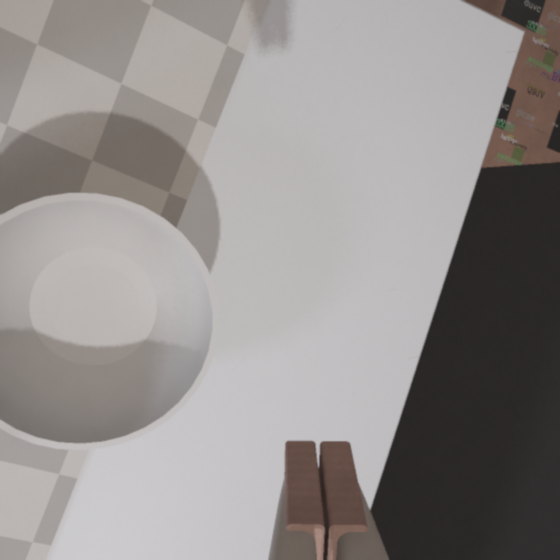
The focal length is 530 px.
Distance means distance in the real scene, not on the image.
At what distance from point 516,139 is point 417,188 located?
1.132 meters

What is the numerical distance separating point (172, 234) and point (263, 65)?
10.6 centimetres

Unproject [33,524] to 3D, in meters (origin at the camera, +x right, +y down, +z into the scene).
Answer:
(-0.128, 0.127, 0.272)

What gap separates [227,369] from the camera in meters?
0.288

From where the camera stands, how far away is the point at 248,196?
0.276 m

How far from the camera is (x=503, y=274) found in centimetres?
61.4

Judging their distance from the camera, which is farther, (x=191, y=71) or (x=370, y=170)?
(x=370, y=170)

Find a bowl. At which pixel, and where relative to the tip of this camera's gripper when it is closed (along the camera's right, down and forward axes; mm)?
(98, 321), offset (-99, -25, 134)

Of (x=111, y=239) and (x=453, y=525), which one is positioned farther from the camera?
(x=453, y=525)

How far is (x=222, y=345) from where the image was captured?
0.936ft

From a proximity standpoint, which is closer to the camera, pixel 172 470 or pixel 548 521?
pixel 172 470

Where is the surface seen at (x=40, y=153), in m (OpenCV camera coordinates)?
(-0.112, -0.059, 0.245)

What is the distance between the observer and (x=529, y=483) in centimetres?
50.7

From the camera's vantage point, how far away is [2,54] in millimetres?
235

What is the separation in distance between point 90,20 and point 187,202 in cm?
9.3

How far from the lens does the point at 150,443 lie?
0.283 metres

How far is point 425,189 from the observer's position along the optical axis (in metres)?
0.302

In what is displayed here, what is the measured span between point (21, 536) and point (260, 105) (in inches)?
10.02
